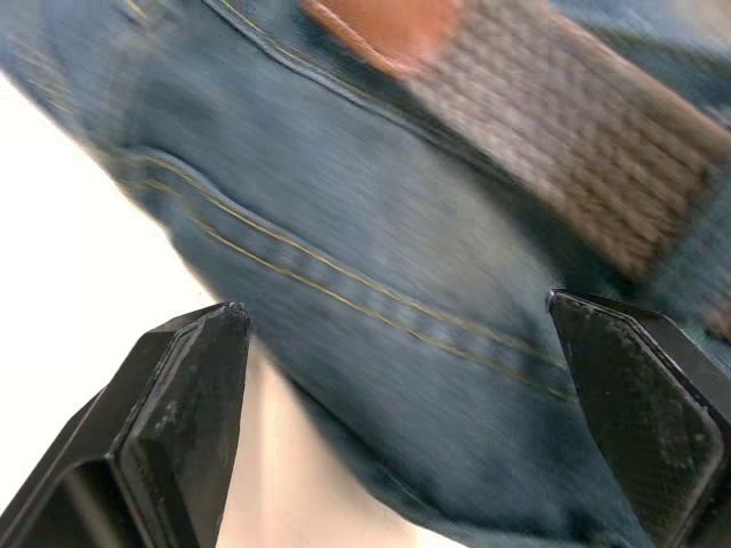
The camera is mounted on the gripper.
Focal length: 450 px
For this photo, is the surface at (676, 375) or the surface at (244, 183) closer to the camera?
That would be the surface at (676, 375).
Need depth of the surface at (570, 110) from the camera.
Roughly 9.4 cm.
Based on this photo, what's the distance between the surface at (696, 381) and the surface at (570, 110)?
I get 5.9 cm.
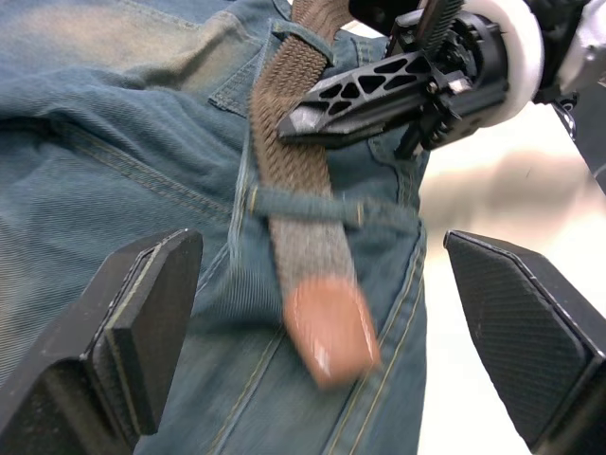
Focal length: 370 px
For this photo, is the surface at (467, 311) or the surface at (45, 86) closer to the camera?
That would be the surface at (467, 311).
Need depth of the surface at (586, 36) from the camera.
Roughly 16.2 cm.
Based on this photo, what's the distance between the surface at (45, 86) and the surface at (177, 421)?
I get 16.0 cm.
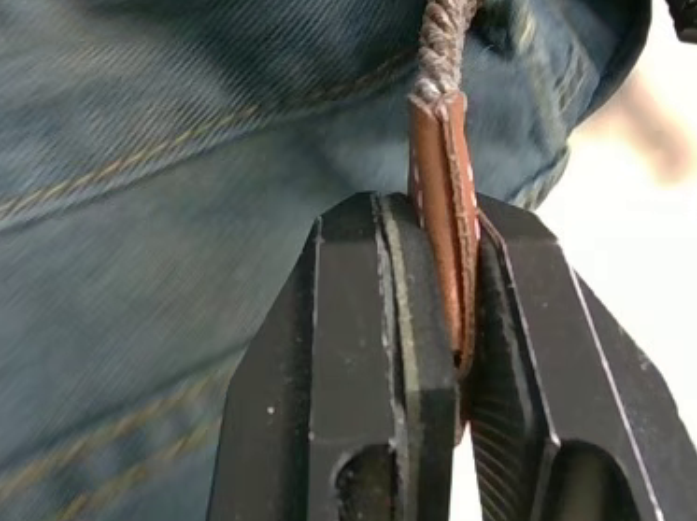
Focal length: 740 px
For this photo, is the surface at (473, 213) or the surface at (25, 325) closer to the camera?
That would be the surface at (473, 213).
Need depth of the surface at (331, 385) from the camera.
Roughly 6.2 cm.
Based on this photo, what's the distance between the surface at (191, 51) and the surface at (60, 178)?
I get 3.5 cm.
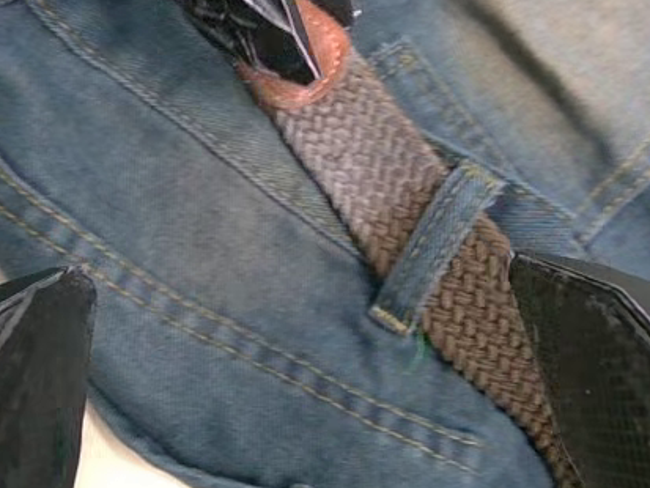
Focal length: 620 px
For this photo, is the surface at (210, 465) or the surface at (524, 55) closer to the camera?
That would be the surface at (210, 465).
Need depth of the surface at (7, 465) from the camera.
Roughly 6.3 cm.
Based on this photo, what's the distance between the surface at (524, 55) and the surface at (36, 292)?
I get 20.4 cm.
